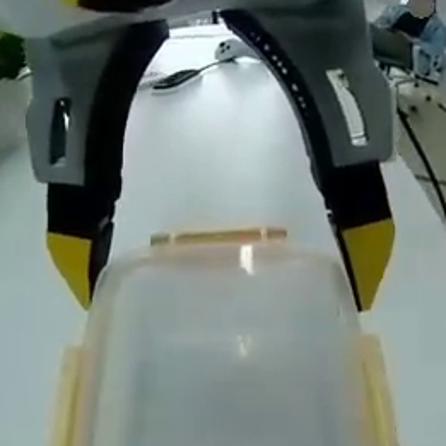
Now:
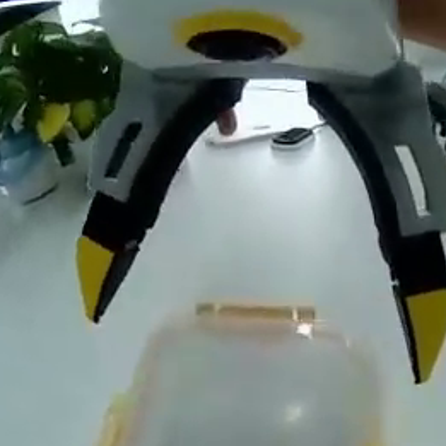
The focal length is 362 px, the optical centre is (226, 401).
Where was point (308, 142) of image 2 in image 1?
[191, 83]
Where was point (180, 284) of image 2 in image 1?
[22, 252]
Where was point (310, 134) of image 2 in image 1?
[195, 75]
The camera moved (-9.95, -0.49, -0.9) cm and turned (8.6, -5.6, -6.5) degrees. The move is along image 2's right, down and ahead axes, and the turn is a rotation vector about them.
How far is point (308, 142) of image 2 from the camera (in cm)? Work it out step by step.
In image 1: (191, 83)
Lens distortion: too large to triangulate
Depth by eye ≈ 51.7 cm
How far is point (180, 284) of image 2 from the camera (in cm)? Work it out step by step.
In image 1: (22, 252)
Lens distortion: too large to triangulate
Depth by eye ≈ 30.9 cm
